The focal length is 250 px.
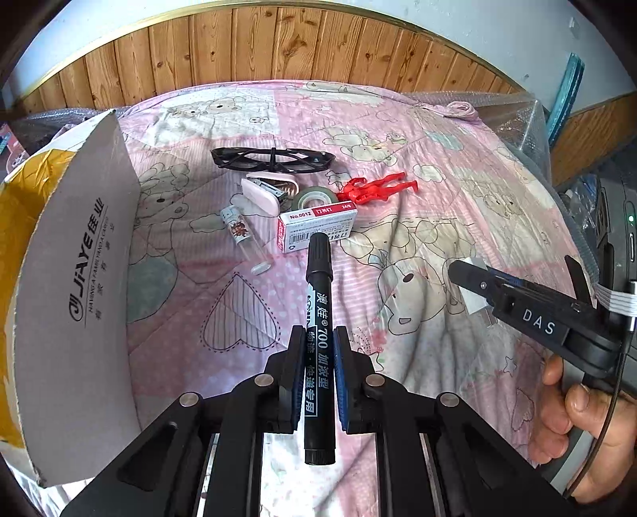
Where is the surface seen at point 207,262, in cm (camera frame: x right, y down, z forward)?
(-10.1, -0.7, 20.8)

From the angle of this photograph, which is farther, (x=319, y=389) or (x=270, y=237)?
(x=270, y=237)

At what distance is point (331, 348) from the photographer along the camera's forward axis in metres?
0.114

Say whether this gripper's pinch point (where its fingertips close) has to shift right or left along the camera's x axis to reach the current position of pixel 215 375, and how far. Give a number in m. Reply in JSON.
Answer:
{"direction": "left", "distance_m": 0.078}

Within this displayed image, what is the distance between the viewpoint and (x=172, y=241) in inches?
8.37

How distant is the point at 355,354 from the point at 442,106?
73.4 centimetres

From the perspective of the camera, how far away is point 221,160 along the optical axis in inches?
9.30

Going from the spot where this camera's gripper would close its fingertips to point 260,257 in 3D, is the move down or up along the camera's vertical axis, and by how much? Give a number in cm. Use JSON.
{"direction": "up", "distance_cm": 4.6}

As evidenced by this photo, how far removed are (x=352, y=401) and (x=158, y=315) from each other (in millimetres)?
181

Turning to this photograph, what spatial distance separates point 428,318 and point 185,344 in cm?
21.2

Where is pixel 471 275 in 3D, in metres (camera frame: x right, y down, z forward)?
(0.112, 0.004, 0.154)

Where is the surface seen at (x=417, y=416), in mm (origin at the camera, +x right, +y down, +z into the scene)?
(33, 48, 66)

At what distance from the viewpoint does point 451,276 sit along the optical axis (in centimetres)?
17.6

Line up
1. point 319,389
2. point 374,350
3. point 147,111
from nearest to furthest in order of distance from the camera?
point 319,389
point 374,350
point 147,111

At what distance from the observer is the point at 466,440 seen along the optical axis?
0.047 meters

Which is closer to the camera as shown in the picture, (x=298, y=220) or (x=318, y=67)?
(x=298, y=220)

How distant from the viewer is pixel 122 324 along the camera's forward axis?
160 mm

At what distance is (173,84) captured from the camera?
0.358 m

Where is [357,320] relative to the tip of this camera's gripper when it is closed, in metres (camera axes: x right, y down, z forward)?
(0.033, 0.008, 0.071)

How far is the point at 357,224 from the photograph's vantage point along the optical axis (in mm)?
255

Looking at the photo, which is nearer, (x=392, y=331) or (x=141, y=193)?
(x=392, y=331)

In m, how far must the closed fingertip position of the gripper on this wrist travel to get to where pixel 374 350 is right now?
0.081

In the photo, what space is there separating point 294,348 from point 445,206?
11.67 inches

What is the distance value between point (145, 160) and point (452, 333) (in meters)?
0.449

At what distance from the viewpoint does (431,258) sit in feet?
0.805

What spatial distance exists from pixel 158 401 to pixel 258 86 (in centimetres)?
57.0

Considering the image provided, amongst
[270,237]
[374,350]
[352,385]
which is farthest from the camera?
[270,237]
